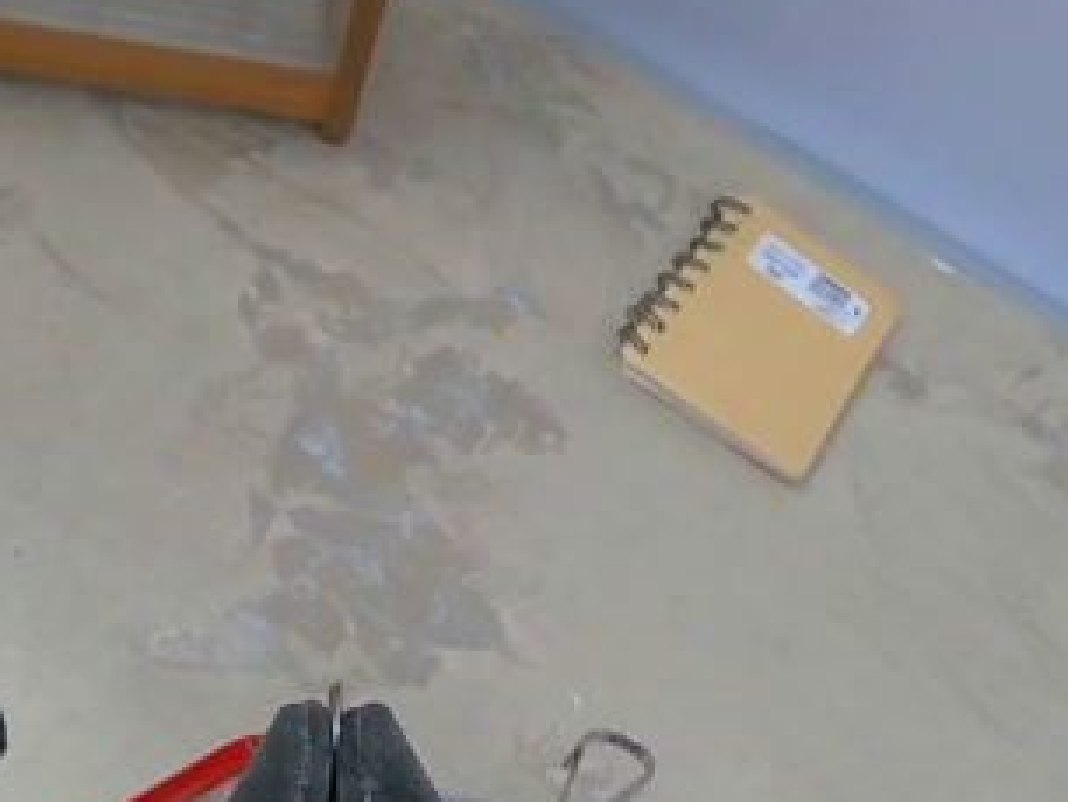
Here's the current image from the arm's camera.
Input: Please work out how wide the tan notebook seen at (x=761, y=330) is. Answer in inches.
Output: About 3.2 in
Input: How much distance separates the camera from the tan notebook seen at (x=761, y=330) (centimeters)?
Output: About 52.3 cm
